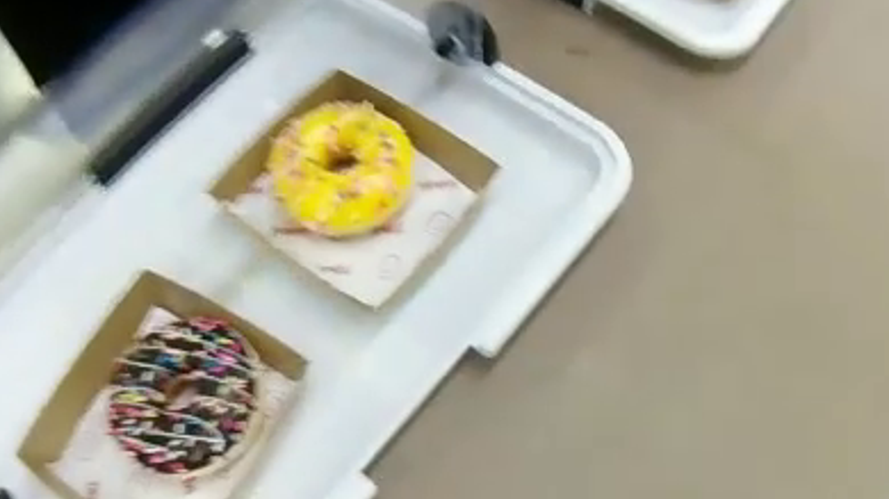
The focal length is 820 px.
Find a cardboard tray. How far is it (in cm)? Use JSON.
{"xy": [151, 292], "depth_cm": 49.2}
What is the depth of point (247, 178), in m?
0.524
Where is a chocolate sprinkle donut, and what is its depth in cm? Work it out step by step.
Location: (185, 383)
Endpoints: (178, 473), (187, 321)
Apparent size = sqrt((187 - 178)^2 + (473 - 321)^2) = 152 px
Physical size ≈ 8.8 cm
Depth = focal length * physical size / apparent size = 820 * 8.8 / 152 = 47.5 cm
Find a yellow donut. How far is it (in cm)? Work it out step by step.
Location: (343, 158)
Endpoints: (270, 169), (411, 169)
Apparent size = 411 - 270 = 141 px
Physical size ≈ 9.0 cm
Depth = focal length * physical size / apparent size = 820 * 9.0 / 141 = 52.3 cm
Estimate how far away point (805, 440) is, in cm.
47.6
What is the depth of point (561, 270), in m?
0.491
